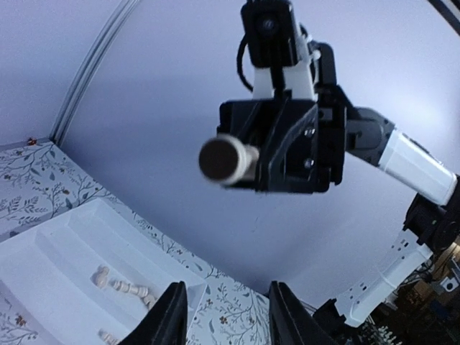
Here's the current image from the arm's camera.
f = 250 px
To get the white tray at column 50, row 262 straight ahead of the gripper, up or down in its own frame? The gripper should go down.
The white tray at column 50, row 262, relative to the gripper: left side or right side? Going by the photo, left.
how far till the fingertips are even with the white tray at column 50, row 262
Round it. 12 centimetres more.
